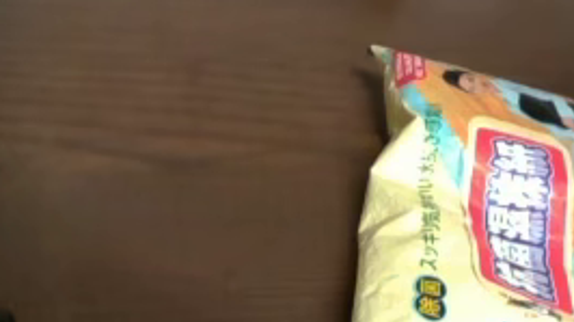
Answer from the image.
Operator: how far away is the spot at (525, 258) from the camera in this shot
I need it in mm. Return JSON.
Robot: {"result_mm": 274}
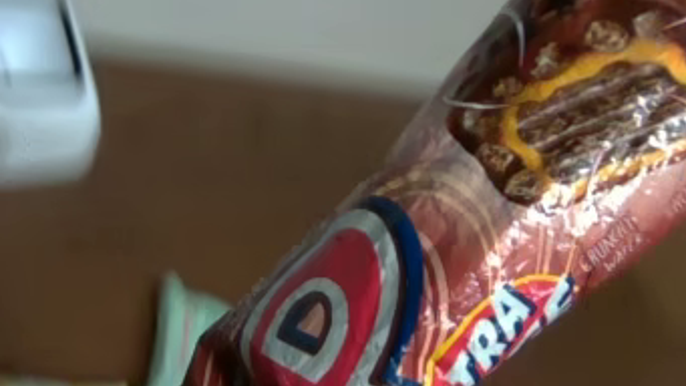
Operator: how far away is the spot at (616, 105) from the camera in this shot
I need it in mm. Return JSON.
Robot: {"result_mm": 83}
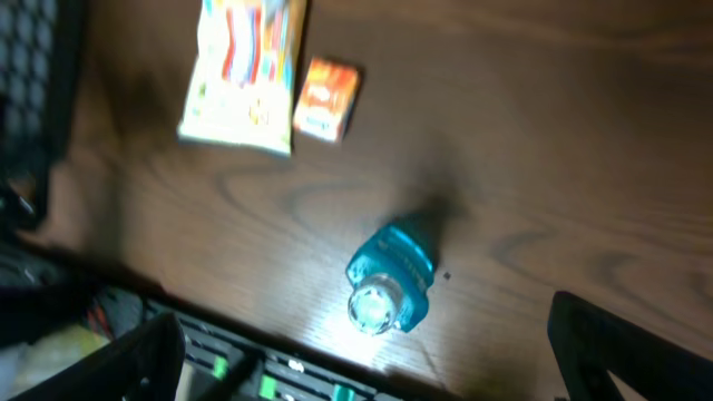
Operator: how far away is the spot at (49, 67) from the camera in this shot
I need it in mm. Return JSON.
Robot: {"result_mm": 445}
